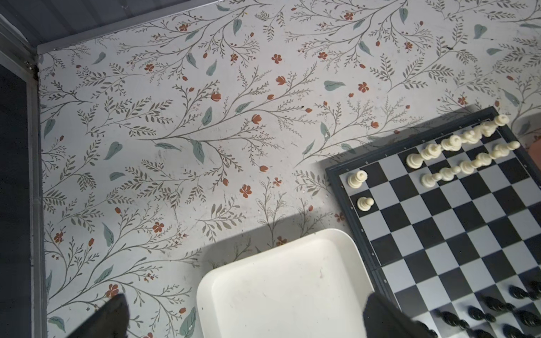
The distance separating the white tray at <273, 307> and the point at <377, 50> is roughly 394 mm.
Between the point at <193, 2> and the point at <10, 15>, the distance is 308 mm.
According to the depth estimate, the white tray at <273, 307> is 291 mm from the camera.
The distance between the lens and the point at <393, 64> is 403 mm.
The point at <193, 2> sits 443 mm from the camera.
